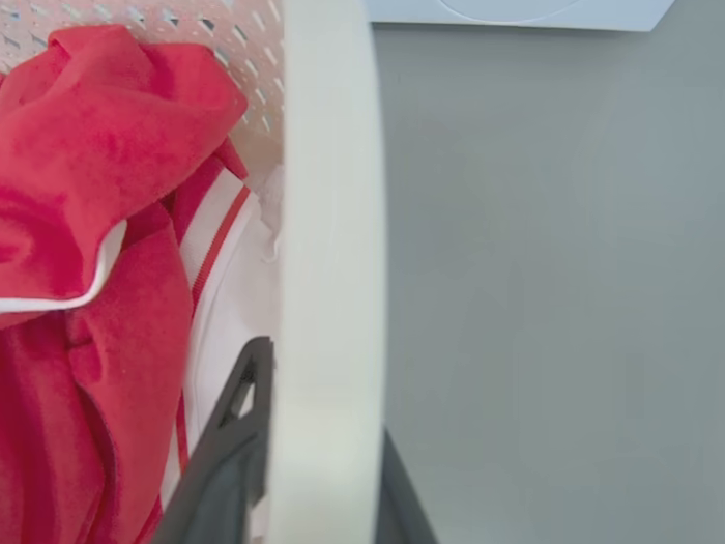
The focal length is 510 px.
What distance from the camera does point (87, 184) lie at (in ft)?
0.386

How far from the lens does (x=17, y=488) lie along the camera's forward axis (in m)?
0.122

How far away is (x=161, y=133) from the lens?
12.8cm

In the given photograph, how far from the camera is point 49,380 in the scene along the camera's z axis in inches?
5.05

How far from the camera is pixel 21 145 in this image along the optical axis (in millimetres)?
117

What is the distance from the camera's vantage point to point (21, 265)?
113mm

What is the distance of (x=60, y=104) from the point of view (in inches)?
4.74

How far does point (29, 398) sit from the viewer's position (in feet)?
0.416

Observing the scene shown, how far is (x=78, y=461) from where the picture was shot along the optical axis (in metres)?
0.132
